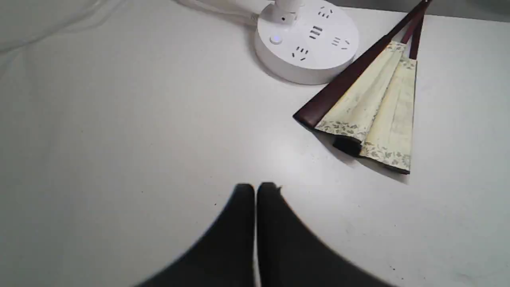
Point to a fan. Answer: (374,108)
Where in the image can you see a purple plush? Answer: can't see any purple plush
